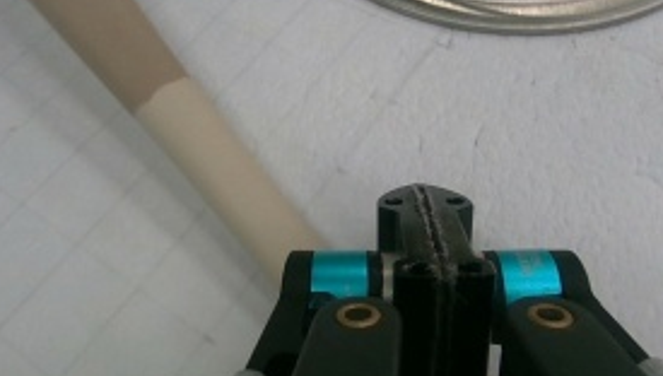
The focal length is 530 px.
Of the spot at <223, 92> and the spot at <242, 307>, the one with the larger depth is the spot at <223, 92>.
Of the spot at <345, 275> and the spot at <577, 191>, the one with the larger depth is the spot at <577, 191>.
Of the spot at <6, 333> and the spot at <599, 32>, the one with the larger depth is the spot at <599, 32>.
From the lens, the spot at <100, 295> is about 4.5 inches away.
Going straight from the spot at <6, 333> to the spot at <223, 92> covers 2.9 inches.
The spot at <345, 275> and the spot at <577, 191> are 2.6 inches apart.
